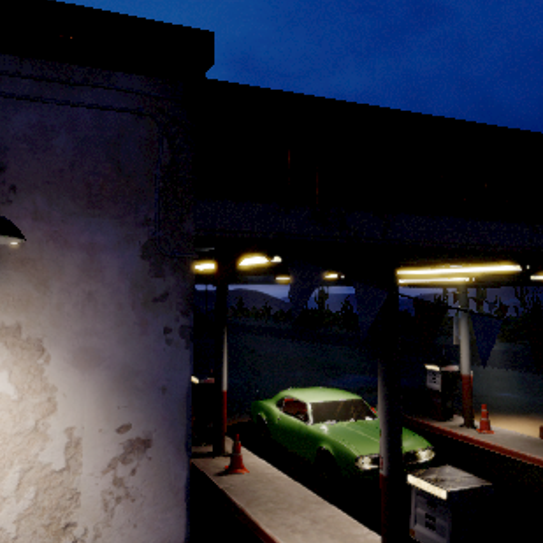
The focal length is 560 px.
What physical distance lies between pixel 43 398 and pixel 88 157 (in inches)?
43.4

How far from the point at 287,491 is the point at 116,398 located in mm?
8781

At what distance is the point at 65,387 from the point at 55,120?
3.99 ft

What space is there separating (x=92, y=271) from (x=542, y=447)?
562 inches

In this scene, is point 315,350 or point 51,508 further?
point 315,350

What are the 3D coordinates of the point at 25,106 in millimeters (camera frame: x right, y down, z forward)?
(-1134, -763, 2455)

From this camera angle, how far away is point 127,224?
2650mm

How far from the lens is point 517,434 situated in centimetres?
1538

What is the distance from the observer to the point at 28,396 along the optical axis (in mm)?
2449

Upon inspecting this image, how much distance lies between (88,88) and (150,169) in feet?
1.58

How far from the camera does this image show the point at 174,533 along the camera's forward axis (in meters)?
2.72

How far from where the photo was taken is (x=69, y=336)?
253 cm

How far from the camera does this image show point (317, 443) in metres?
11.8

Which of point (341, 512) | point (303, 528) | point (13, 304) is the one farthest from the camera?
point (341, 512)

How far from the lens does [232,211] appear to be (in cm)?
289

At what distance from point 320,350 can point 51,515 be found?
37.9 m

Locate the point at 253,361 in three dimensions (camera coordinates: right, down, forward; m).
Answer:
(-1.15, 5.09, 33.80)

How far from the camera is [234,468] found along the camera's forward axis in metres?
11.6

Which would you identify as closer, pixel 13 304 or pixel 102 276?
pixel 13 304

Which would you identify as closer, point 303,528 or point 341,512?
point 303,528

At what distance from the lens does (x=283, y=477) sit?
452 inches

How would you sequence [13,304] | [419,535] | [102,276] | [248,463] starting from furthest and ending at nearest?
1. [248,463]
2. [419,535]
3. [102,276]
4. [13,304]

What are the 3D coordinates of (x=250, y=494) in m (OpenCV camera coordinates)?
(-0.42, 3.89, 10.45)
